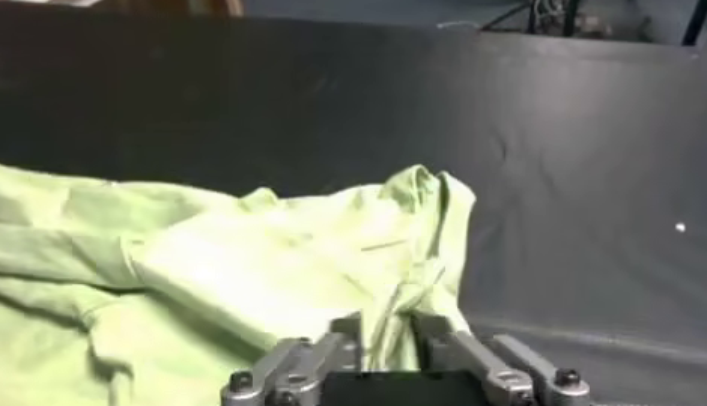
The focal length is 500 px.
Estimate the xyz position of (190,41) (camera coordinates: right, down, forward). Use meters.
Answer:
(-0.197, -0.195, 0.603)

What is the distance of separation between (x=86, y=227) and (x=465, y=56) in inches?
15.67

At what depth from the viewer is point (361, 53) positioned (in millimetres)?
548

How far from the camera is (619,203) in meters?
0.344

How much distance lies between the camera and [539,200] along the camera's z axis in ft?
1.154

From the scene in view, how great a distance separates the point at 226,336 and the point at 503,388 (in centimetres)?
16.8

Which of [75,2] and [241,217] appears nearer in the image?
[241,217]

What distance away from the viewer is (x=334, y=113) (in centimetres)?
45.8

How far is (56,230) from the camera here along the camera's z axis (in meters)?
0.303

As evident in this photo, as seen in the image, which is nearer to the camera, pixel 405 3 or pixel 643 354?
pixel 643 354

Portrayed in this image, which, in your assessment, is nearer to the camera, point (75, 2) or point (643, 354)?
point (643, 354)

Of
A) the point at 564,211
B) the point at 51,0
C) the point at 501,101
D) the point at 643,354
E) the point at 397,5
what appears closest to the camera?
the point at 643,354

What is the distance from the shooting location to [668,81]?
1.534 ft

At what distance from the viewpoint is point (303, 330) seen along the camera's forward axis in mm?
254

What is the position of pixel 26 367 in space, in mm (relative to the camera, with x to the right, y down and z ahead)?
(-176, 88, 266)

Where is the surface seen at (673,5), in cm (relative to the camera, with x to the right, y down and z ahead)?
(176.9, -109.3, 268.9)

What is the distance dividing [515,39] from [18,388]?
538mm

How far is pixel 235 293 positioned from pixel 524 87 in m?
0.347

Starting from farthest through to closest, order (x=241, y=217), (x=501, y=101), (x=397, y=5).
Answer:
(x=397, y=5), (x=501, y=101), (x=241, y=217)

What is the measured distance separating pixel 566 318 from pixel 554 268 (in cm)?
3.7

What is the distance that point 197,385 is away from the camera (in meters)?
0.252

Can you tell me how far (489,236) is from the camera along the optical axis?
0.328 m

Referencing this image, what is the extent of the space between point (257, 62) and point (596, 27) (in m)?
2.409
